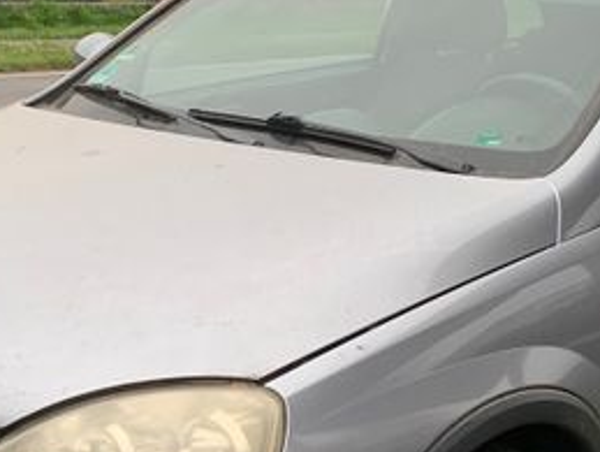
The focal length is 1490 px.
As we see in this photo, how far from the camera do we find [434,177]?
9.40 feet

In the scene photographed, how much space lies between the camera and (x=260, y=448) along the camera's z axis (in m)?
2.21

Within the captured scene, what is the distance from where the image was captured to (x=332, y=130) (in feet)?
10.3

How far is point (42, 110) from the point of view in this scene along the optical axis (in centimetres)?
365

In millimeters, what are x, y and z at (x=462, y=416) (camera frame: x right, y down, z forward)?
(269, 315, 2444)

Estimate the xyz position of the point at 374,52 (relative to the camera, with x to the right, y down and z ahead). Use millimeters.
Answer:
(174, -404, 3511)

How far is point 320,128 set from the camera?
3175 millimetres

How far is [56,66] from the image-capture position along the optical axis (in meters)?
17.0

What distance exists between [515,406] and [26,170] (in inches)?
45.5

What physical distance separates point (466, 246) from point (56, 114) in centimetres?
133

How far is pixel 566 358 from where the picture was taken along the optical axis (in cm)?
269

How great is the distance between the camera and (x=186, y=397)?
223 cm

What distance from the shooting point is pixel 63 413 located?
2.22m

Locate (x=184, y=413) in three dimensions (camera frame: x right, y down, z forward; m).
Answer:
(-0.17, 0.28, 2.22)
